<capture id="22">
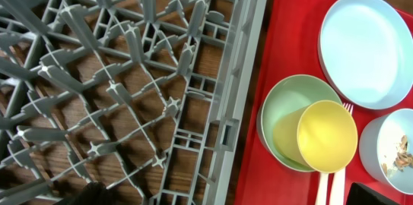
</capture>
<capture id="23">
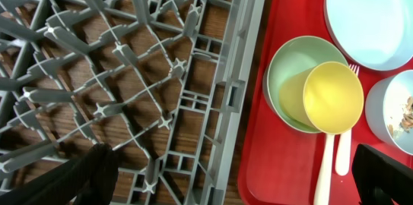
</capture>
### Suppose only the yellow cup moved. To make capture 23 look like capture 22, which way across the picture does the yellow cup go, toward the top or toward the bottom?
toward the bottom

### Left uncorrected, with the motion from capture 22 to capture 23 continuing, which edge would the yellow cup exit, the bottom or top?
top

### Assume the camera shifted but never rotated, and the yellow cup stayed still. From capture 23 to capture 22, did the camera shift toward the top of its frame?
yes

